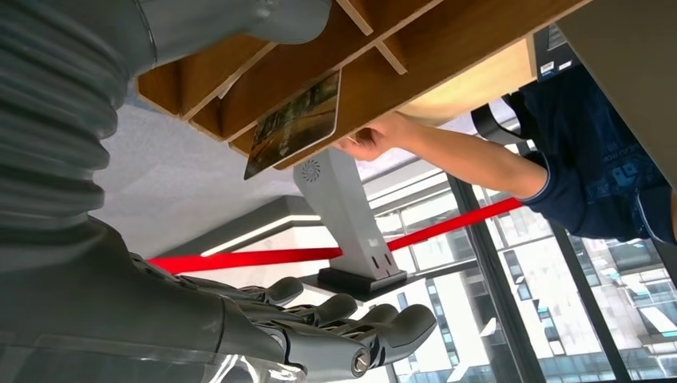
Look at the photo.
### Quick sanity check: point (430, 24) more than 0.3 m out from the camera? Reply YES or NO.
NO

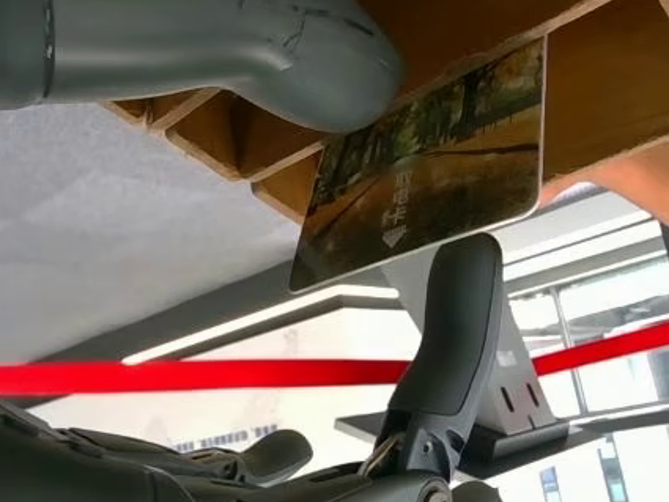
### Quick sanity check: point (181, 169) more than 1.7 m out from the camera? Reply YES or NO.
YES

